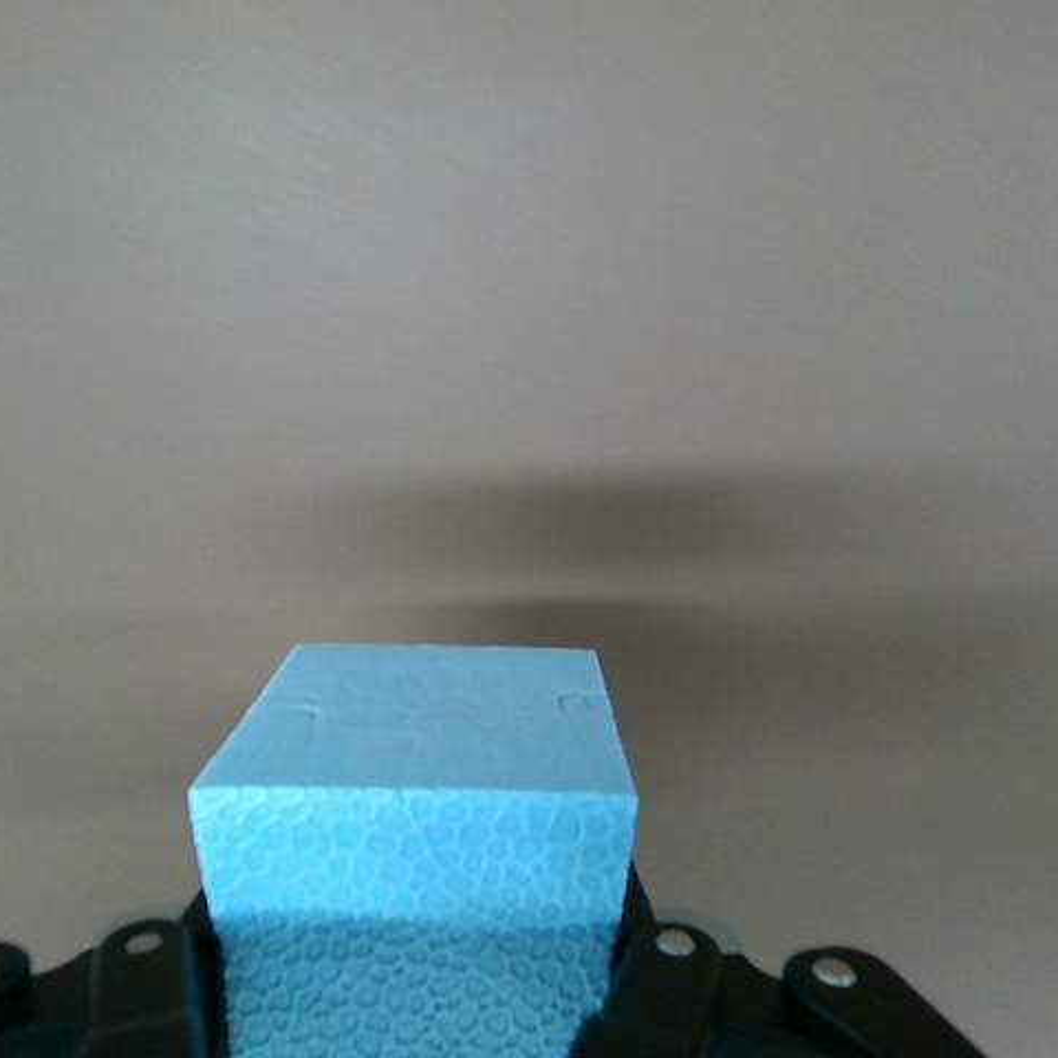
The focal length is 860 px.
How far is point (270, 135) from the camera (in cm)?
25.8
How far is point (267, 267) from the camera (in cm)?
26.7
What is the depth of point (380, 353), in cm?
27.2
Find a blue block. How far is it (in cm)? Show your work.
Position in the image: (415, 821)
Edges: (199, 851), (631, 851)
Span in pixels = 631 - 199 = 432 px
Physical span ≈ 6.2 cm
Depth = focal length * physical span / span in pixels = 860 * 6.2 / 432 = 12.3 cm
